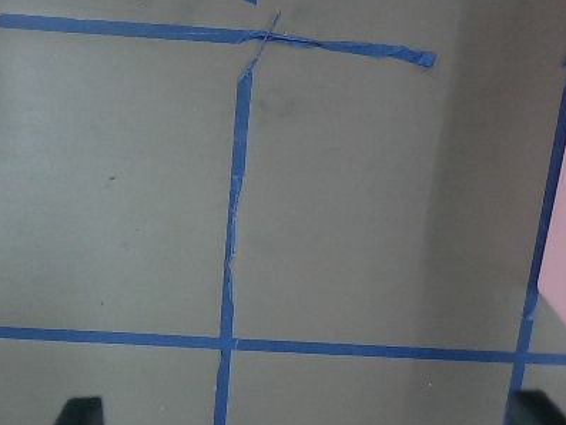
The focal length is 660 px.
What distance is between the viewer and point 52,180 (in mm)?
480

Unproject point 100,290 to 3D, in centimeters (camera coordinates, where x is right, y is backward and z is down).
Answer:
(-14.0, -50.7, 6.0)

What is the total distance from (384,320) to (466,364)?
0.08 metres

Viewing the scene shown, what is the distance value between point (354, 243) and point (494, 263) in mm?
110

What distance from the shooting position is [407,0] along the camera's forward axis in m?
0.46

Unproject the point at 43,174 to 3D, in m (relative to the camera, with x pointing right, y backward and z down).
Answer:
(-0.176, -0.478, -0.028)

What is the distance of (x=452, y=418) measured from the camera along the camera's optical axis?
1.834ft

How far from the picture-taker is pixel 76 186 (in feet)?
1.58

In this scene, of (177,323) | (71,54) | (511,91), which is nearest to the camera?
(71,54)

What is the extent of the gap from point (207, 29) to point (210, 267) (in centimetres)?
17.8

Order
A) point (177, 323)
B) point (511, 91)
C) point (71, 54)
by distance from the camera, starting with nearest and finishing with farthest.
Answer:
point (71, 54), point (511, 91), point (177, 323)

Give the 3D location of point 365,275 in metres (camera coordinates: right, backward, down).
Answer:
(0.063, -0.518, 0.049)

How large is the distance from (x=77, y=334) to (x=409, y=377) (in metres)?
0.27

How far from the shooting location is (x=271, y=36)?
1.512 feet

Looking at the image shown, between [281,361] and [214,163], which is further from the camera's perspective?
[281,361]

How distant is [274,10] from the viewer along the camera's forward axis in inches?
17.97

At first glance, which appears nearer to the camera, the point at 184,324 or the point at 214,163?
the point at 214,163

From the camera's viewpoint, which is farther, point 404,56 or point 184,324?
point 184,324

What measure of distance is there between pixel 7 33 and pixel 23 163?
0.09 m

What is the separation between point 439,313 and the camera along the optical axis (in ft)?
1.74

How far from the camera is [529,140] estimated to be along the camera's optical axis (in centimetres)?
49.6

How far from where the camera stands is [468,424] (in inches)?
22.11

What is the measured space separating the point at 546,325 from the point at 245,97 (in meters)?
0.30
